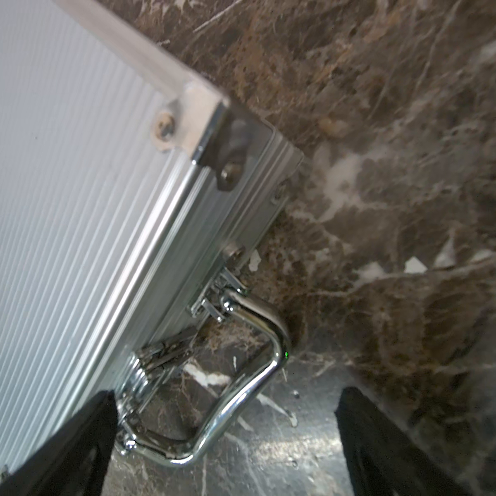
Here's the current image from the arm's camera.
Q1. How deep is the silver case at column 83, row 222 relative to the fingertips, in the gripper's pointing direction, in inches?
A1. 1.2 in

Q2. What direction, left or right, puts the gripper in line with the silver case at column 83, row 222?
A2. left

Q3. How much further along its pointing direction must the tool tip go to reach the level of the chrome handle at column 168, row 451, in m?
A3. 0.028 m

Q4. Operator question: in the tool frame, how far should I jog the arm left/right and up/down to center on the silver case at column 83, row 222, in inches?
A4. 2.0 in left / 2.0 in up

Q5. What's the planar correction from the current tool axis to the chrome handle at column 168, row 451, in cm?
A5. 3.3 cm left / 7.7 cm down

